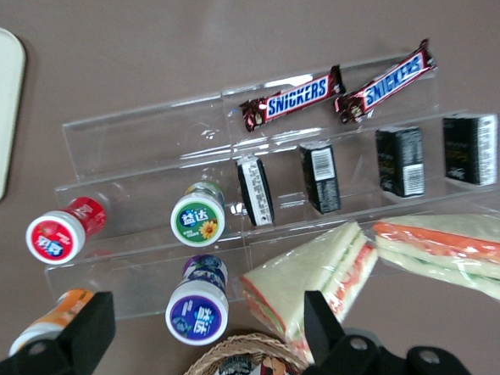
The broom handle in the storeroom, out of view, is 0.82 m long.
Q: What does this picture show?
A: A gripper's black fingers reach toward chocolate bars, small black boxes, round lidded containers and wrapped sandwiches set out on and around clear plastic trays.
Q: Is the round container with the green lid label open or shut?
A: Shut
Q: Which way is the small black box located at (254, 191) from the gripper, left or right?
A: right
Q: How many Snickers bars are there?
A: There are two Snickers bars.
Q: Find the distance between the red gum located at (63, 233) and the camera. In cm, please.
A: around 33.6 centimetres
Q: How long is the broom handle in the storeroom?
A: The broom handle is 0.82 m long.
